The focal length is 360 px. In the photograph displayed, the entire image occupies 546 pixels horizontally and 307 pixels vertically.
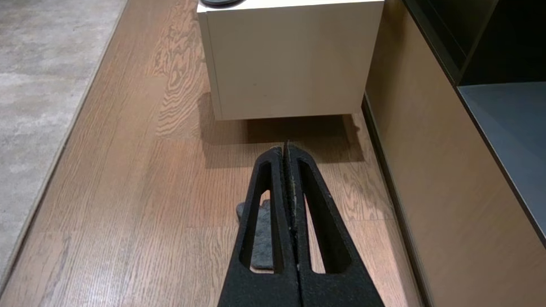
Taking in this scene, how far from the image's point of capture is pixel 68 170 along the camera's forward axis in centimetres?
98.8

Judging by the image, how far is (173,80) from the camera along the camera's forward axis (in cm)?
125.3

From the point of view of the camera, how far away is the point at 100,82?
1.250 meters

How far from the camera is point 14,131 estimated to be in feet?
3.549

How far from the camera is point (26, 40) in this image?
1.424 meters

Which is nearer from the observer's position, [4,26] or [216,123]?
[216,123]

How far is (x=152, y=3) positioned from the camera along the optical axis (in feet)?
5.326

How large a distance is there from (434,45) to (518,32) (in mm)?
127

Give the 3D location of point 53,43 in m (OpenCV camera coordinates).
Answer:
(-0.866, -0.436, 1.410)

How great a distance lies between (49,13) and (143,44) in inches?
21.22

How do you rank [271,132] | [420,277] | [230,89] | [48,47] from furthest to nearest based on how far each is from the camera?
[48,47] → [271,132] → [230,89] → [420,277]

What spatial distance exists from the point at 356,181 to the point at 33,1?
167.2 centimetres

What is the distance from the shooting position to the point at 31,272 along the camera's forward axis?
30.90 inches

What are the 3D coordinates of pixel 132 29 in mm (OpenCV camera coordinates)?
(-574, -505, 1479)

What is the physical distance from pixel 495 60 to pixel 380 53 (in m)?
0.394

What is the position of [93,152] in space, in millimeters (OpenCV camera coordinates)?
(-521, -3, 1030)

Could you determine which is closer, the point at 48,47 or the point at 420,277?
the point at 420,277

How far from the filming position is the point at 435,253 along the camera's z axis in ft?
2.243

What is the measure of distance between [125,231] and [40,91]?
0.692m

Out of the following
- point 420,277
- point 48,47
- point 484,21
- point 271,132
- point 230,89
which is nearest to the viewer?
point 484,21

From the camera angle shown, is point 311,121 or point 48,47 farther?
point 48,47

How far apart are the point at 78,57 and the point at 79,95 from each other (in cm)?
23.4

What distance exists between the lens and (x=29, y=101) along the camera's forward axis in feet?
3.871
